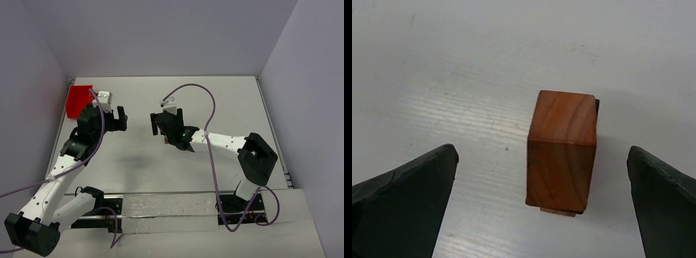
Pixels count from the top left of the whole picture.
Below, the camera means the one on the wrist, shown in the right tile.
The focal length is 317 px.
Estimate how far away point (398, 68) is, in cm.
30.2
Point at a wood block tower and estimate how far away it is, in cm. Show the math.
Location: (561, 173)
Opposite edges: (527, 149), (594, 156)
Size in pixels = √((594 − 527)² + (156 − 149)²) = 67 px
Real size ≈ 3.0 cm
Distance from the camera = focal length × real size / size in pixels = 317 × 3.0 / 67 = 14.2 cm
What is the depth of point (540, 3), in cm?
30.9
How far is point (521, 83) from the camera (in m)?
0.29
